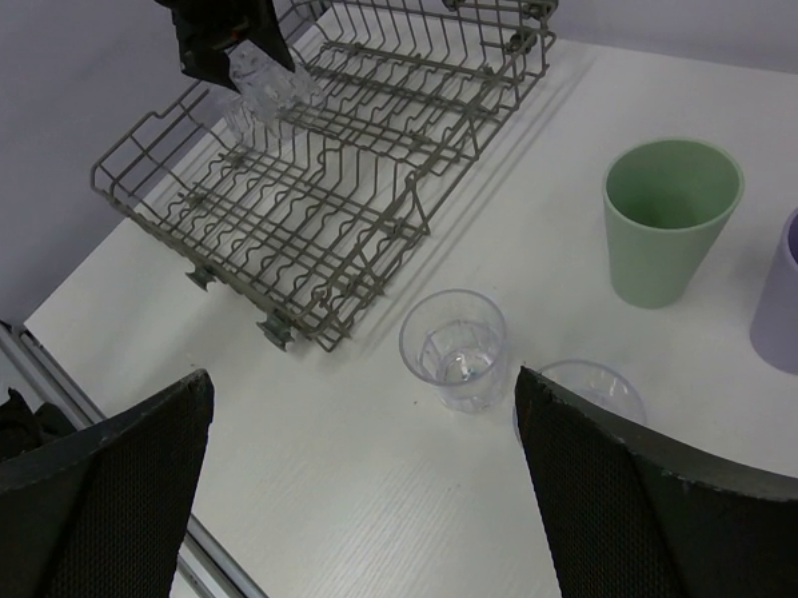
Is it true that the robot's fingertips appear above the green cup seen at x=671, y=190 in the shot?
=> no
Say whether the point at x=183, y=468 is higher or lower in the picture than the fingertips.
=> lower
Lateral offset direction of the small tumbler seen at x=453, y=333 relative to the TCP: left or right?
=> right
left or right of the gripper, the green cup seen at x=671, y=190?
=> right
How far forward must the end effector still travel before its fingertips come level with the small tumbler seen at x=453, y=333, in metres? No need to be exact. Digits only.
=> 0.21
